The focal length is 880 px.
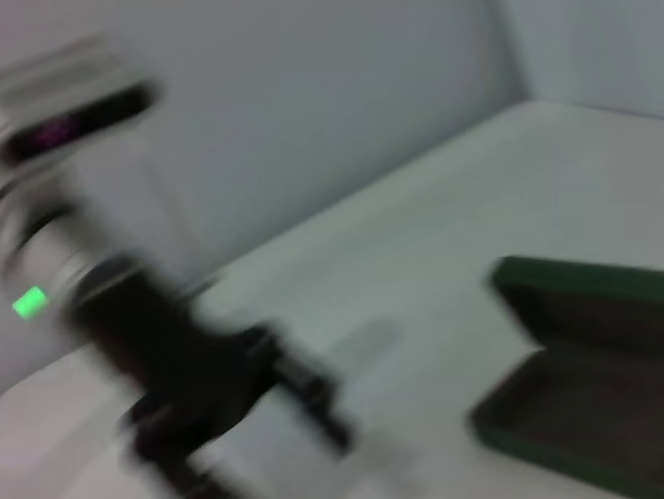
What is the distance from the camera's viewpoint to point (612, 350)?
1.410 feet

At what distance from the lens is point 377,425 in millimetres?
504

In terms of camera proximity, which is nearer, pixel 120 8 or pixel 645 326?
pixel 645 326

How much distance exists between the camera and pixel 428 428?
48.2 cm

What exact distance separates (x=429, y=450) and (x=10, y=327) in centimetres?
41.9

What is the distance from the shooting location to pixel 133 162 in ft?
2.435

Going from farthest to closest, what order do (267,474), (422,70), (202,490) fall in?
(422,70)
(267,474)
(202,490)

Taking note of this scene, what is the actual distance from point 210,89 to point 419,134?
0.703 feet

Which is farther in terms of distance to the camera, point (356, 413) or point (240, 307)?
point (240, 307)

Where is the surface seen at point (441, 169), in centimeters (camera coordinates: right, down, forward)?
(9.9, -7.2, 79.2)

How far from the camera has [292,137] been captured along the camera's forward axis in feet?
2.622

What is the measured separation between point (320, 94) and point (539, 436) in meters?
0.459

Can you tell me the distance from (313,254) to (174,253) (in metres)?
0.125

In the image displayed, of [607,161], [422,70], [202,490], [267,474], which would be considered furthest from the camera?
[422,70]

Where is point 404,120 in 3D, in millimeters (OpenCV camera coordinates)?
(70, -124, 846)

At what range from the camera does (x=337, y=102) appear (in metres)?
0.810

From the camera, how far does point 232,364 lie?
0.396 metres

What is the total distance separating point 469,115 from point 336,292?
0.296 metres

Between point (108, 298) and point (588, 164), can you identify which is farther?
point (588, 164)

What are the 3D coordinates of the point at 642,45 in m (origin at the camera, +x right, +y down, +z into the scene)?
(0.235, -0.154, 0.664)

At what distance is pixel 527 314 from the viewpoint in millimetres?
455

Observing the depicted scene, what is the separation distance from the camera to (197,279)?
2.608ft

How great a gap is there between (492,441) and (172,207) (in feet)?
1.352
